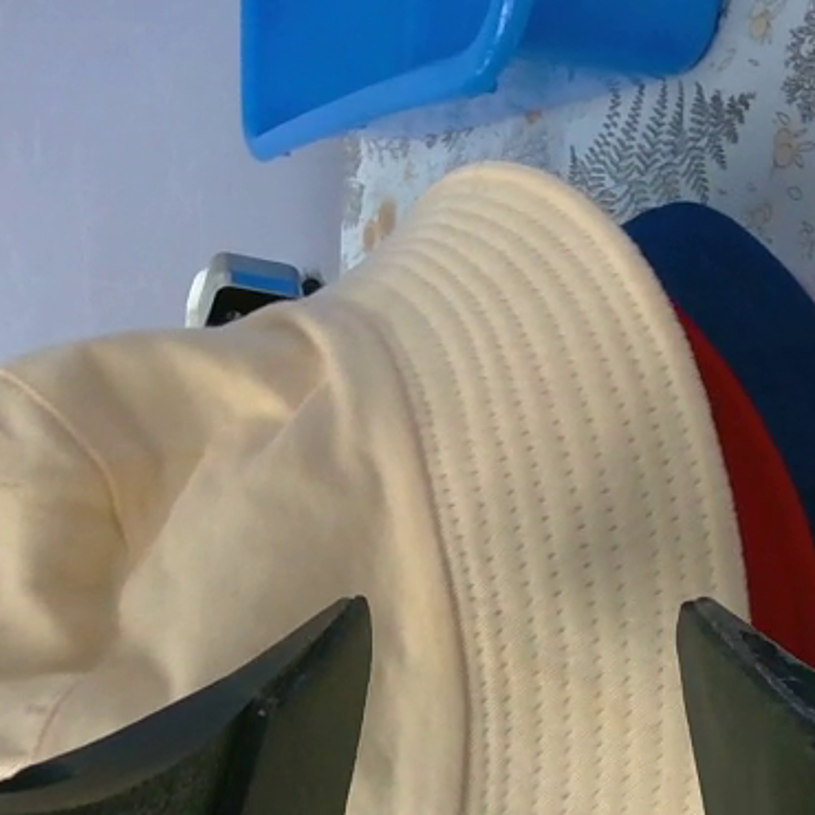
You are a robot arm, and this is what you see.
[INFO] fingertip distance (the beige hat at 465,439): 5 cm.
